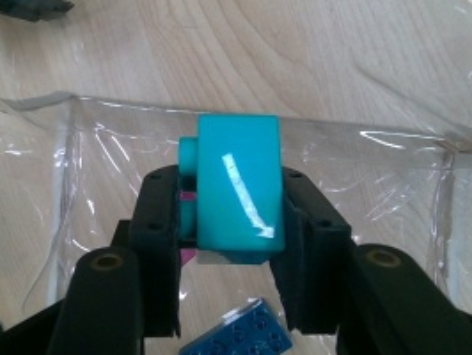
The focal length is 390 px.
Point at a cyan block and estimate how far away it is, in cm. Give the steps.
Position in the image: (229, 158)
Opposite edges: (229, 115), (233, 260)
Size in pixels = √((233 − 229)² + (260 − 115)²) = 145 px
True size ≈ 3.8 cm
Distance = focal length × true size / size in pixels = 390 × 3.8 / 145 = 10.2 cm
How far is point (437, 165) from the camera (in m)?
0.223
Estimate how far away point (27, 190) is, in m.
0.251
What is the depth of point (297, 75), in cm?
23.0
